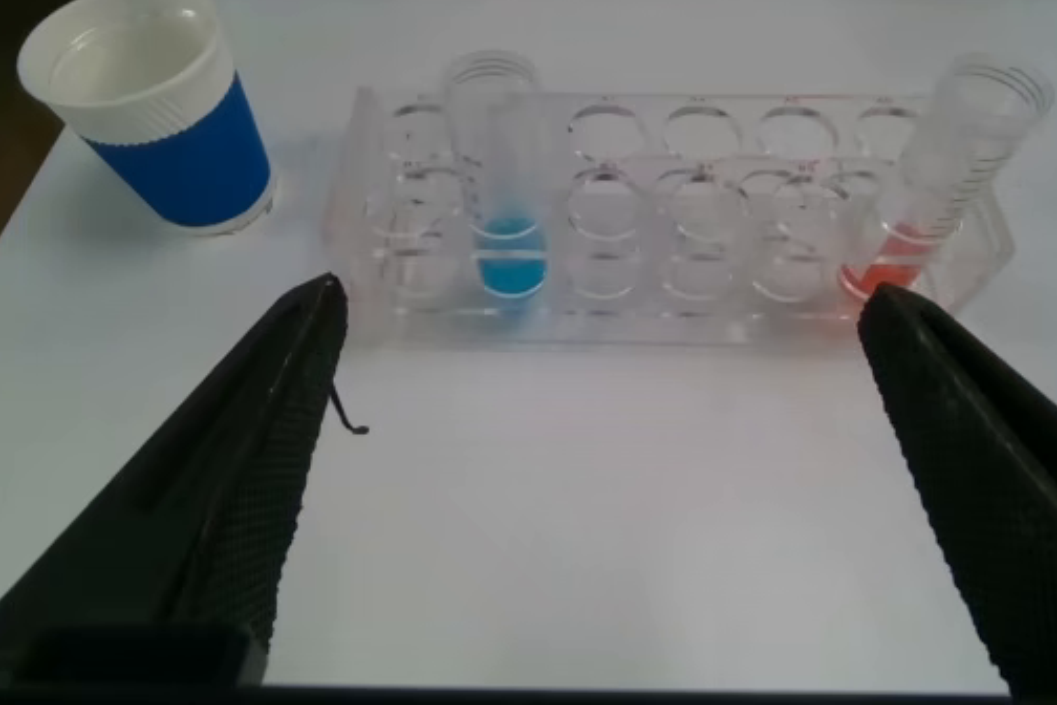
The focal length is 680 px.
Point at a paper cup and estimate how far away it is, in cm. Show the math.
Pixel: (124, 63)
Edges: (108, 163), (224, 39)
Size in the image = sqrt((224 - 108)^2 + (163 - 39)^2) = 170 px
True size: about 7.0 cm
Distance from the camera = focal length * true size / size in the image = 680 * 7.0 / 170 = 28.0 cm
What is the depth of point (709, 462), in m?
0.264
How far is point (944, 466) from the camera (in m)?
0.093
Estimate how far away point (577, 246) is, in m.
0.252
